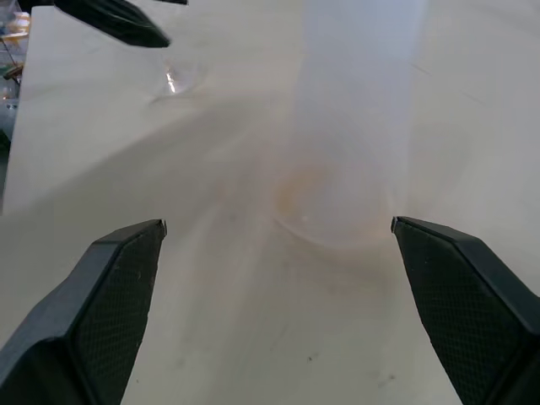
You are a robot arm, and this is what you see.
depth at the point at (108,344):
6.4 centimeters
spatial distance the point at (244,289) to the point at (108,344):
11.6 centimeters
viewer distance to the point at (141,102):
32.4 centimeters
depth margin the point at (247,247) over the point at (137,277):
11.9 centimeters
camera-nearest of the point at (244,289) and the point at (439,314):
the point at (439,314)
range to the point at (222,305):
17.1 centimeters
